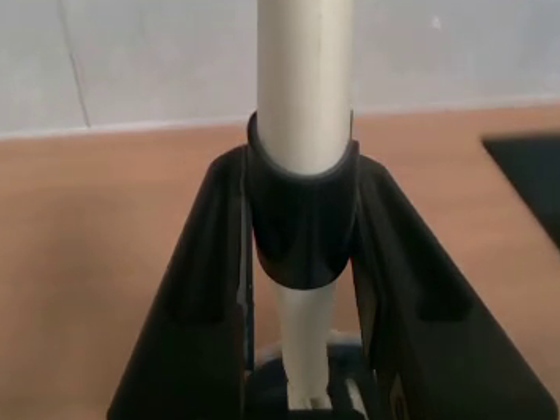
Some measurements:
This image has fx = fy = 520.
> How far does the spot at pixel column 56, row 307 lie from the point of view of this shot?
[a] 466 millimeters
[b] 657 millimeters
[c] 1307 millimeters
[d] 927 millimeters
[a] 466 millimeters
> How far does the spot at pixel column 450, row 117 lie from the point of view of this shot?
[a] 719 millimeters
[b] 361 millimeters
[a] 719 millimeters
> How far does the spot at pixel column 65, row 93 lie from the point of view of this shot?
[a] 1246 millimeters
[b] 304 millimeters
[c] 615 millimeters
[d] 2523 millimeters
[c] 615 millimeters
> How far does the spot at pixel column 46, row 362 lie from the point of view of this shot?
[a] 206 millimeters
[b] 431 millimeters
[b] 431 millimeters
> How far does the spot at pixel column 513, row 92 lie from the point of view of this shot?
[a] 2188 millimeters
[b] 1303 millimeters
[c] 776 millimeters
[c] 776 millimeters
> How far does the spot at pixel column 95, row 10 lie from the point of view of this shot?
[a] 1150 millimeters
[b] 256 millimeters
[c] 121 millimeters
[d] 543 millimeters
[d] 543 millimeters
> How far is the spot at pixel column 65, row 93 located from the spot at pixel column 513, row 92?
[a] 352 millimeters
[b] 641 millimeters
[b] 641 millimeters
